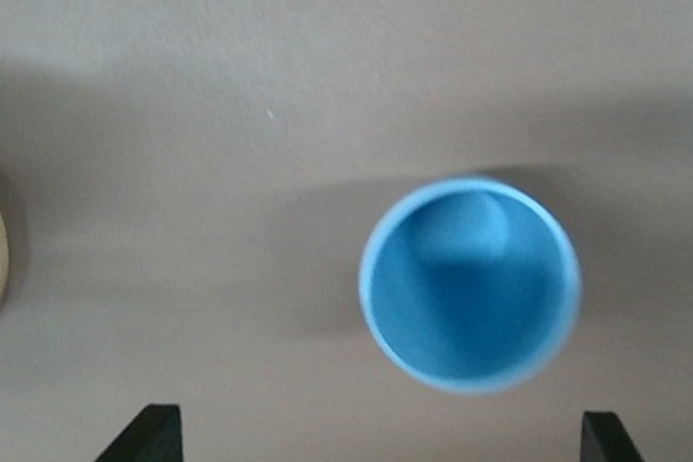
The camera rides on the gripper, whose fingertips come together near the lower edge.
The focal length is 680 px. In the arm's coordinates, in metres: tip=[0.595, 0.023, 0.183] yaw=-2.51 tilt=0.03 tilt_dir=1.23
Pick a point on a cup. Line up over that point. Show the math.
Cup: pixel (468, 277)
Where the gripper would land: (405, 323)
Offset right in the picture ≈ 0.028 m
Offset up in the picture ≈ -0.001 m
Picture right, in the arm's axes = (cos(yaw), sin(yaw)) = (cos(-2.51), sin(-2.51)) = (-0.807, -0.590)
Picture up, in the arm's axes = (-sin(yaw), cos(yaw)) = (0.590, -0.807)
Move = offset right · picture right + offset up · picture up = 0.028 · (-0.807, -0.590) + (-0.001) · (0.590, -0.807) = (-0.023, -0.016) m
Target = tip + move = (0.595, 0.023) + (-0.023, -0.016) = (0.572, 0.007) m
Distance to move = √((-0.023)² + (-0.016)²) = 0.028 m
Lined up before moving (within 0.02 m)? 0.028 ≥ 0.02, so no
